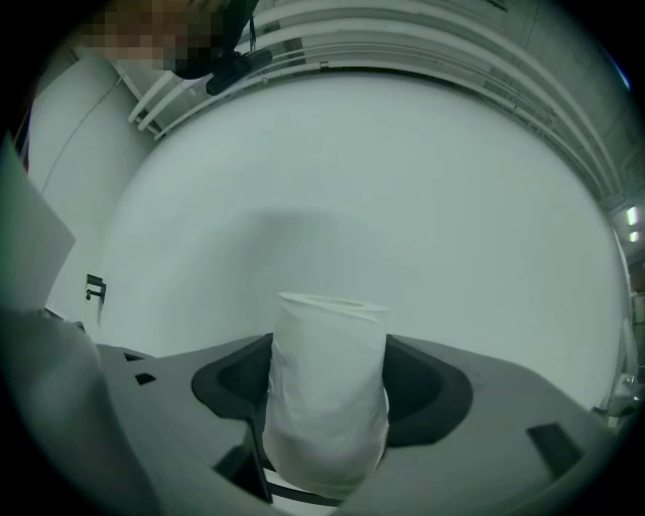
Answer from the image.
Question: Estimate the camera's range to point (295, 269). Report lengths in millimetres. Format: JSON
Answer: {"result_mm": 210}

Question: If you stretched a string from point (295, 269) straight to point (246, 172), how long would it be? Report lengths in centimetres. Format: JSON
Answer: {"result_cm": 23.8}

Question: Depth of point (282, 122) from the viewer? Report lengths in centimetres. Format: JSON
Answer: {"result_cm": 32.2}

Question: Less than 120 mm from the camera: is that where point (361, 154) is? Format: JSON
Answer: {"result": false}

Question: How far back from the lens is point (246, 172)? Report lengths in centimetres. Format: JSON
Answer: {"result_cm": 27.3}

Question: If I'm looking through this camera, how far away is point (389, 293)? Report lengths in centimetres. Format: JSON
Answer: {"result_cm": 18.5}

